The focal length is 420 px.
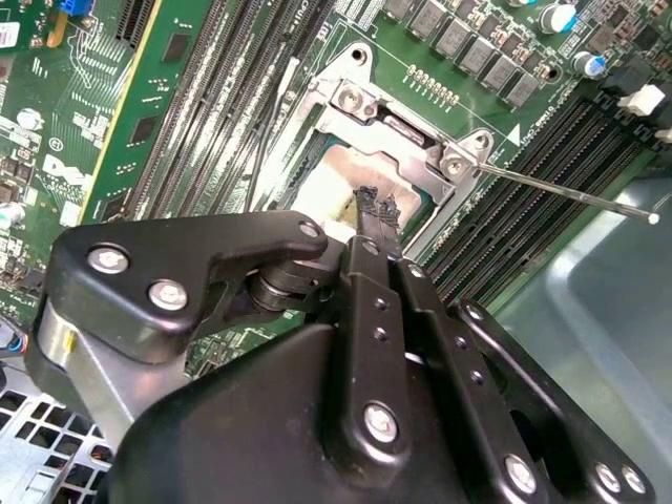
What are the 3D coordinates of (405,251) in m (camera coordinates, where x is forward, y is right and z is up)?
(0.177, 0.030, -0.001)

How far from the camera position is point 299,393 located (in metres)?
0.07

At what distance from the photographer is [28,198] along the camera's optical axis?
0.561 feet

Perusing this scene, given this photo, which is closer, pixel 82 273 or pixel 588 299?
pixel 82 273

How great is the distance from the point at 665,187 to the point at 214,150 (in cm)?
17.1

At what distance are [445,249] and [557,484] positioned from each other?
0.11m

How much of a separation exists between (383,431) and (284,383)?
1.8cm

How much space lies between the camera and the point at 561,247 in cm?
18.1

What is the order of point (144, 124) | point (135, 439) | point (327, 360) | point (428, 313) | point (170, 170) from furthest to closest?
point (170, 170), point (144, 124), point (428, 313), point (327, 360), point (135, 439)

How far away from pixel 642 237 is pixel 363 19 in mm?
130

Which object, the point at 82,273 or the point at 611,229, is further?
the point at 611,229

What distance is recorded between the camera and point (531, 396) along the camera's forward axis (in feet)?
0.32

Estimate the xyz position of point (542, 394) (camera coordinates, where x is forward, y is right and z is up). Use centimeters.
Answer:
(9.7, 4.9, -3.4)

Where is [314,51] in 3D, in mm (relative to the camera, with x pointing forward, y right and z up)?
(142, -7, 68)

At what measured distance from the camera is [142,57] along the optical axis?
0.12 meters

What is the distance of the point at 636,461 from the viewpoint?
122mm

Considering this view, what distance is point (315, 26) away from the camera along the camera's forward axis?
0.452ft

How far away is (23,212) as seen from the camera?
0.571ft

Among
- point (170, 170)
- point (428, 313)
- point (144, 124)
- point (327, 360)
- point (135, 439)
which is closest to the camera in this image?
point (135, 439)

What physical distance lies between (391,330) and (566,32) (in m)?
0.12

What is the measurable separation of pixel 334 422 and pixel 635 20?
0.16 meters

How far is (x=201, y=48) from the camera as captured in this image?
13.9 cm

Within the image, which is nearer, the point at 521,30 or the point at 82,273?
the point at 82,273
